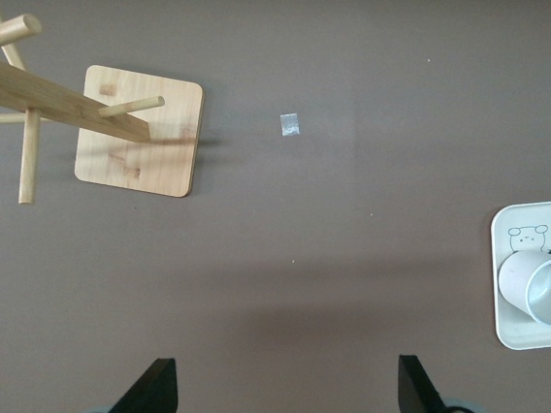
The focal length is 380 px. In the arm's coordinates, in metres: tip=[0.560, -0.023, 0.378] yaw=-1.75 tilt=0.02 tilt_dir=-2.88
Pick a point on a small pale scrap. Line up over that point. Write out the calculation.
Small pale scrap: pixel (289, 124)
Going straight down, the gripper lands at: (304, 238)
Error right in the image: about -0.018 m
Error up in the image: about 0.162 m
Image right, in the arm's axes = (cos(yaw), sin(yaw)) = (cos(-1.75), sin(-1.75)) = (-0.178, -0.984)
Image up, in the arm's axes = (-sin(yaw), cos(yaw)) = (0.984, -0.178)
Move = error right * image right + error up * image up = -0.018 * (-0.178, -0.984) + 0.162 * (0.984, -0.178) = (0.163, -0.011) m
Goal = tip + move = (0.560, -0.023) + (0.163, -0.011) = (0.723, -0.034) m
Length of the move = sqrt(0.163^2 + (-0.011)^2) = 0.163 m
Already lined up (within 0.02 m)? 0.163 >= 0.02, so no
